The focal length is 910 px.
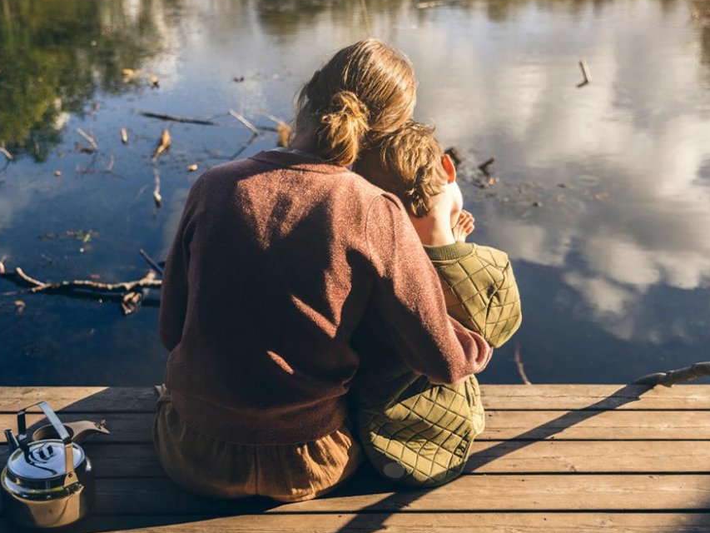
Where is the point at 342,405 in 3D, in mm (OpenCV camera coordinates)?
(-31, 339, 2208)

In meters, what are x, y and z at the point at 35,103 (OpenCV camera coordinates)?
(-2.76, -1.41, 7.75)

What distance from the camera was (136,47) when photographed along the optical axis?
940 cm

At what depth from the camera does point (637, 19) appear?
1112 cm

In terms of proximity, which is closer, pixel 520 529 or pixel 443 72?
pixel 520 529

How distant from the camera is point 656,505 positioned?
7.50 feet

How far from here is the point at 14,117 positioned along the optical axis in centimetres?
741

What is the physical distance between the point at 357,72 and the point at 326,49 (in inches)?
293

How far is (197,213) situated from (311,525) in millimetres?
788

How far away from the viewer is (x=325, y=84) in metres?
1.95

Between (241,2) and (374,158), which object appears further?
(241,2)

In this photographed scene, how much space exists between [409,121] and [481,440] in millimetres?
977

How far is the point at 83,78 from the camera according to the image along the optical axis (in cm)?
841

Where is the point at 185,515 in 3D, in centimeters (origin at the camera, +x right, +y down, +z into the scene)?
(-41, 60, 214)

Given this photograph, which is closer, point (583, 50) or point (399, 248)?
point (399, 248)

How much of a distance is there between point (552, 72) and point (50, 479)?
8.08 metres

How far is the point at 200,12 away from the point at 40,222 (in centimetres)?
575

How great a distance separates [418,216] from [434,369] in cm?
37

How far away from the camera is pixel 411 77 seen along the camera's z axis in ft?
6.67

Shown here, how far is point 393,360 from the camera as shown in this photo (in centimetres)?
219

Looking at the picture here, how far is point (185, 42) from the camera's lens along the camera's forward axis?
9672 mm

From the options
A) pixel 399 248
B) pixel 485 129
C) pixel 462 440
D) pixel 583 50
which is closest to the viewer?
pixel 399 248

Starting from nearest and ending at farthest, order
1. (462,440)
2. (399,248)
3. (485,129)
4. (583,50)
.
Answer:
1. (399,248)
2. (462,440)
3. (485,129)
4. (583,50)
